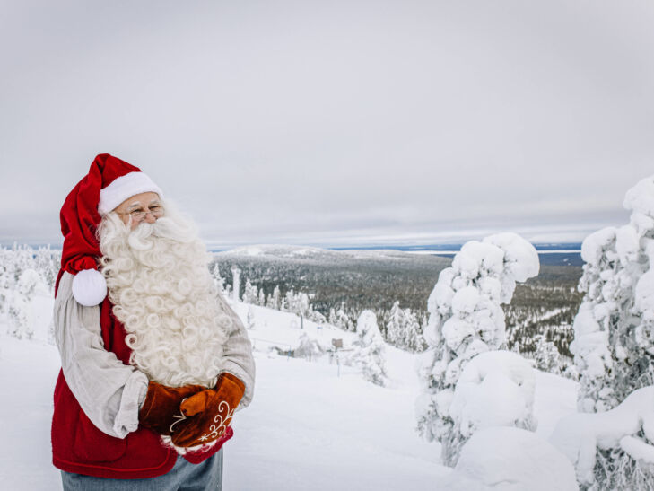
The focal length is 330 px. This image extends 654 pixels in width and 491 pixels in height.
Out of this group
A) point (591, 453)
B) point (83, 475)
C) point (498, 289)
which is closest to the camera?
point (83, 475)

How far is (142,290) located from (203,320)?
0.41 m

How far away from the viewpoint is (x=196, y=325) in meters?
2.11

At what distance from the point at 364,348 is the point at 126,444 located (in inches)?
1063

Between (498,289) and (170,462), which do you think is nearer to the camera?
(170,462)

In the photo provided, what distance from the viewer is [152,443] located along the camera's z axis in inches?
74.5

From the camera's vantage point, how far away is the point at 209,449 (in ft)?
7.25

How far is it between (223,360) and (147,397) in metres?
0.54

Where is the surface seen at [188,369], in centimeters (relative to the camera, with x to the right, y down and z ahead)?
(-86, 77, 204)

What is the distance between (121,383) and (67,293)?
60cm

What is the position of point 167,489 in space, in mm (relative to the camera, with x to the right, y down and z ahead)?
(-980, 1498, 2017)

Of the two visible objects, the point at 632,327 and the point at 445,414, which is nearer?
the point at 632,327

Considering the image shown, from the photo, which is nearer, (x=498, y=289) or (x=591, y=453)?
(x=591, y=453)

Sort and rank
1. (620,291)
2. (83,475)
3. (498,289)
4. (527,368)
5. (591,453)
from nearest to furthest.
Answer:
(83,475)
(591,453)
(527,368)
(620,291)
(498,289)

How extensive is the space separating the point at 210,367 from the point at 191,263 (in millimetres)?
686

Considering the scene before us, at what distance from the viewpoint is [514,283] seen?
33.9 ft

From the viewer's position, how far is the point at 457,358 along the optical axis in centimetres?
1011

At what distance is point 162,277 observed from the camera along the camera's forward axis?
2078 mm

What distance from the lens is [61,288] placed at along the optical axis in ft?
6.23

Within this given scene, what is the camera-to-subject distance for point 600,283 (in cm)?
882

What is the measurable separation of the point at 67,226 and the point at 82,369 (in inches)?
34.5

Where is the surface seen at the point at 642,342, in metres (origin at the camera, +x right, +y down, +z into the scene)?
(6.82, 2.10, 7.41)

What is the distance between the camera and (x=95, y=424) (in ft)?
5.60
